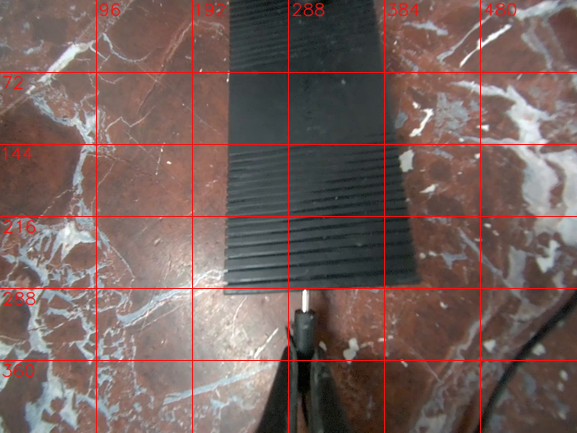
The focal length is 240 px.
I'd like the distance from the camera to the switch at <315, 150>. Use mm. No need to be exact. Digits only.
93
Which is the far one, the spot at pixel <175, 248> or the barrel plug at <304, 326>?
spot at pixel <175, 248>
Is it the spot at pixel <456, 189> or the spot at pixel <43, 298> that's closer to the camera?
spot at pixel <456, 189>
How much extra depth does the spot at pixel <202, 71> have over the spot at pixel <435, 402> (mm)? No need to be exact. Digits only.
59
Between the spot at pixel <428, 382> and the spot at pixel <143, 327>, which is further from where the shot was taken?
spot at pixel <143, 327>
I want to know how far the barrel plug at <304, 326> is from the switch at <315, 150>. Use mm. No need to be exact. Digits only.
62
